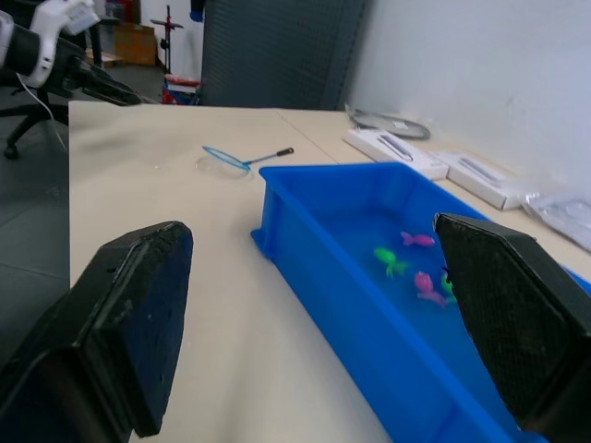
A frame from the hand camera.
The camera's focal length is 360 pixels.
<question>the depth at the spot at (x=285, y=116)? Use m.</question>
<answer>About 0.793 m.</answer>
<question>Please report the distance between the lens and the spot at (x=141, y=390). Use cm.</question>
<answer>About 6.2 cm.</answer>
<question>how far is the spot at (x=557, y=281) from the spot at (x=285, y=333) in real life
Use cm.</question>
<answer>About 24.8 cm.</answer>
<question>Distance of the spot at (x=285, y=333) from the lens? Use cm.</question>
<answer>About 28.9 cm.</answer>
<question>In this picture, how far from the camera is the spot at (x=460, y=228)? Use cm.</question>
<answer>About 8.7 cm.</answer>
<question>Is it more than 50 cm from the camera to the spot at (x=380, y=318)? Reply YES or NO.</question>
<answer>NO.</answer>
